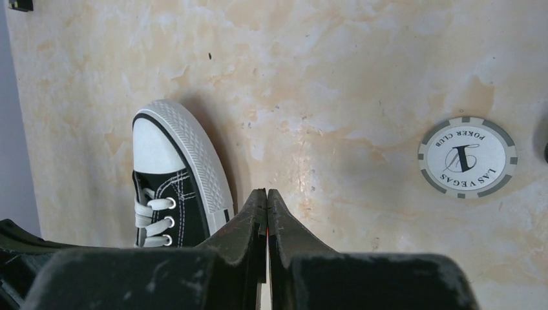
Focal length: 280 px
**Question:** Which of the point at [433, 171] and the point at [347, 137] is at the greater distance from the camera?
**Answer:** The point at [347, 137]

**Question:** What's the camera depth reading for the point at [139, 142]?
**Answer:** 223 millimetres

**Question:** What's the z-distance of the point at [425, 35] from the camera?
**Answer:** 139 millimetres

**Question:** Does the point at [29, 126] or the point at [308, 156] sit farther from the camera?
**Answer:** The point at [29, 126]

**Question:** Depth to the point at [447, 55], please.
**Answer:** 135 millimetres

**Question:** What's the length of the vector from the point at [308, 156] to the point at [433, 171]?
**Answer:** 74 millimetres

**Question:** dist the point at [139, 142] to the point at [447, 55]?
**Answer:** 214 millimetres

